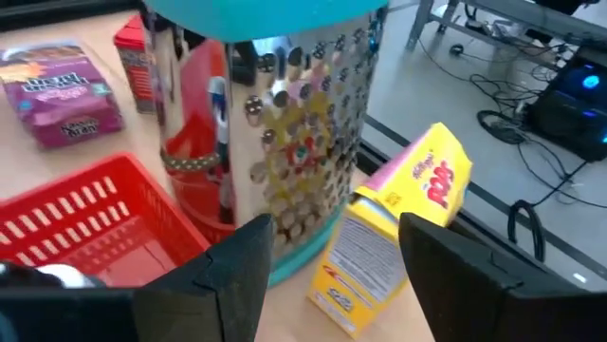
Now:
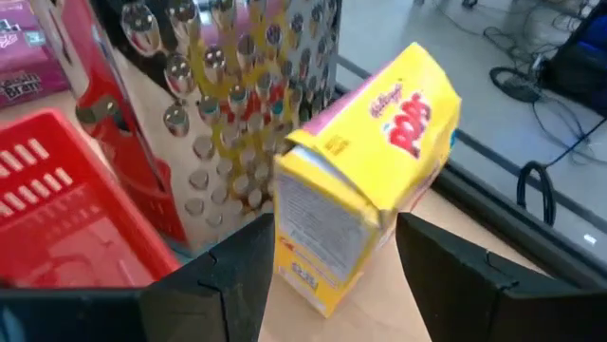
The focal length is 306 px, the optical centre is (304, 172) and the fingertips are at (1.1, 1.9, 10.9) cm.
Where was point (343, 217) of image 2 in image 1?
[392, 250]
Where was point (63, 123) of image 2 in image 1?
[136, 164]
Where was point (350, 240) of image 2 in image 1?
[394, 268]
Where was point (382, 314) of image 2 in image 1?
[401, 336]
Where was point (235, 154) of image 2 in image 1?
[289, 196]
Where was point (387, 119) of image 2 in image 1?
[425, 180]
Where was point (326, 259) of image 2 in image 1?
[367, 284]
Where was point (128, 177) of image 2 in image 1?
[196, 210]
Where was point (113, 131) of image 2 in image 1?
[196, 173]
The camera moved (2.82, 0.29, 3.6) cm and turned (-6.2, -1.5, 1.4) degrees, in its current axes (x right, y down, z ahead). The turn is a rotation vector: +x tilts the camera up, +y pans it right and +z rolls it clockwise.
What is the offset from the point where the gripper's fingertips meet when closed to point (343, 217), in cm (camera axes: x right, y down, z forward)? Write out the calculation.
Same point in image 1: (392, 250)
Lens distortion: small
With the camera's turn undone = (392, 250) rotated by (6.2, 1.5, -1.4) degrees = (400, 214)
Disparity in x = 400 − 343 = 57 px
Pixels from centre = 400 − 304 = 96 px
Depth = (focal length × move right − pixels from centre × move ahead) / disparity = (306 × 2.82 − 96 × 3.6) / 57 = (862.92 − 345.6) / 57 = 517.32 / 57 = 9.1 cm
Right of the camera = (x − centre x) × depth / focal length = (343 − 304) × 9.1 / 306 = 1.2 cm
Down from the camera = (y − centre y) × depth / focal length = (217 − 172) × 9.1 / 306 = 1.3 cm
From the fingertips = (right, down, depth) − fingertips = (1.2, 1.3, 9.1) − (1.1, 1.9, 10.9) = (0.1, -0.6, -1.8) cm
Between the fingers? maybe
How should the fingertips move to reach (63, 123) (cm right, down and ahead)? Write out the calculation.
Same point in image 1: (136, 164)
Lens distortion: small
With the camera's turn undone = (136, 164) rotated by (6.2, 1.5, -1.4) degrees = (144, 135)
Disparity in x = 144 − 63 = 81 px
Pixels from centre = 144 − 304 = -160 px
Depth = (focal length × move right − pixels from centre × move ahead) / disparity = (306 × 2.82 − (-160) × 3.6) / 81 = (862.92 − (-576)) / 81 = 1438.92 / 81 = 17.8 cm
Right of the camera ≈ -14.3 cm
Down from the camera ≈ -2.9 cm
From the fingertips = (right, down, depth) − fingertips = (-14.3, -2.9, 17.8) − (1.1, 1.9, 10.9) = (-15.4, -4.8, 6.9) cm
Between the fingers? no
